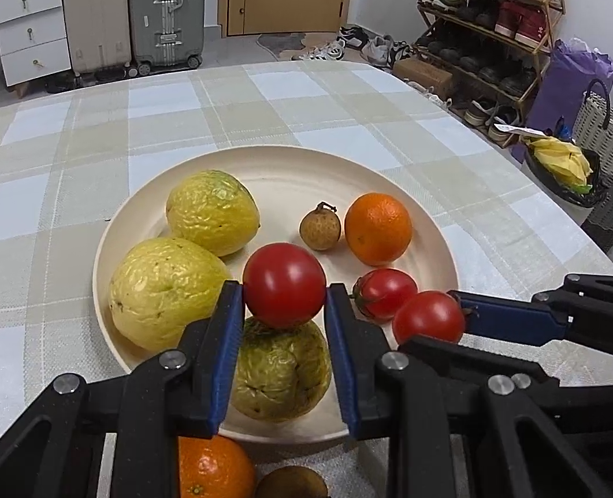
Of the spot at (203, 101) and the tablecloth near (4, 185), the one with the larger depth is the spot at (203, 101).
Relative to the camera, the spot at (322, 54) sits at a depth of 2.033 m.
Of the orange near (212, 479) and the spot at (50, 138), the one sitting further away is the spot at (50, 138).
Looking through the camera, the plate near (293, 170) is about 0.299 m away.
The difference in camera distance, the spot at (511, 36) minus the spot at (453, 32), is -0.362 m.
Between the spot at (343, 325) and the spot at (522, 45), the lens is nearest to the spot at (343, 325).
